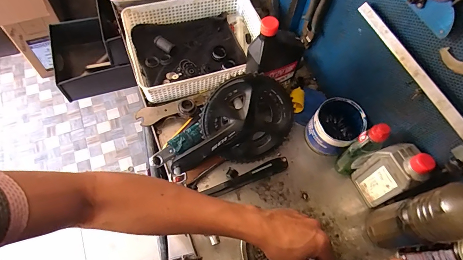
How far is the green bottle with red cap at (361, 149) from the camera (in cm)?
57.7
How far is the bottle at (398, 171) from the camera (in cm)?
54.0
